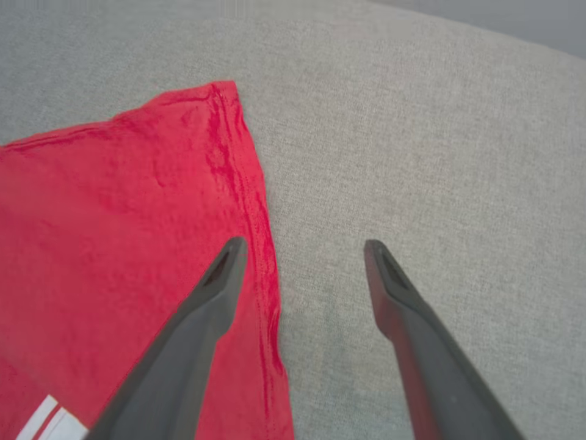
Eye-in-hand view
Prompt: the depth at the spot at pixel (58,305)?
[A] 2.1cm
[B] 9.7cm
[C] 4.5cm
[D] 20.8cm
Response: D

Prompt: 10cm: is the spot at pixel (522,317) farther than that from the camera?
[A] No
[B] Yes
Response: B

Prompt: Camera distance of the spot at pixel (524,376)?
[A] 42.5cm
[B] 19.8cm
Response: B

